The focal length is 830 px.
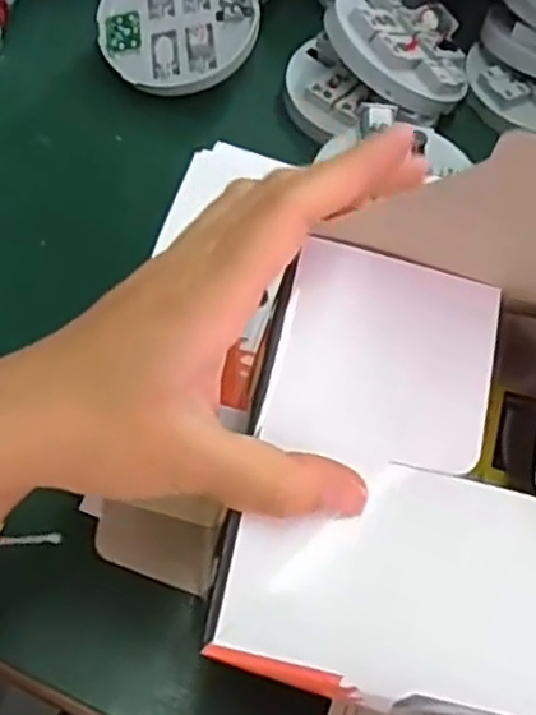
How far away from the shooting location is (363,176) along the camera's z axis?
25.3cm

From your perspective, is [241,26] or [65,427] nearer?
[65,427]

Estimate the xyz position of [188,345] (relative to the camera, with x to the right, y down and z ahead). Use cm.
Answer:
(-2.4, -0.4, 25.4)

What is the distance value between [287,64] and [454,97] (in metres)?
0.114

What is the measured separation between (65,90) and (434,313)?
347 mm

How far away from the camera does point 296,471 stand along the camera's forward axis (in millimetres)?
261

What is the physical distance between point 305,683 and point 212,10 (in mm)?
431

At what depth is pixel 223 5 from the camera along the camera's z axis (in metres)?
0.530

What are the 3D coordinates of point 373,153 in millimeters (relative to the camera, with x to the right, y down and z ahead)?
(32, -62, 251)

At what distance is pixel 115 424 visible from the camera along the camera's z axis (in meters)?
0.258

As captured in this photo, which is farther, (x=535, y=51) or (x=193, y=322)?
(x=535, y=51)

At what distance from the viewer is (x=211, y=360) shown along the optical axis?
0.846 ft

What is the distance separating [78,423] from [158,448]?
0.026 meters

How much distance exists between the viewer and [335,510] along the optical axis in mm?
267

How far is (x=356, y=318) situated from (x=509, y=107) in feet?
1.061

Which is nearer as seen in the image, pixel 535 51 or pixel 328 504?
pixel 328 504

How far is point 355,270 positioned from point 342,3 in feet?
0.980

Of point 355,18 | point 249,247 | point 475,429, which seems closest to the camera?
point 249,247

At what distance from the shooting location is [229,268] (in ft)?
0.820

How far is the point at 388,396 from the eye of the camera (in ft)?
0.947

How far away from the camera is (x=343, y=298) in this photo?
0.290 m

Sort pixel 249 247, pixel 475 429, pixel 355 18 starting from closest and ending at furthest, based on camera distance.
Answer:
pixel 249 247 → pixel 475 429 → pixel 355 18

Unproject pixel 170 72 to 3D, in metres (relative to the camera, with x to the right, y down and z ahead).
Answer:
(-0.063, -0.186, 0.528)
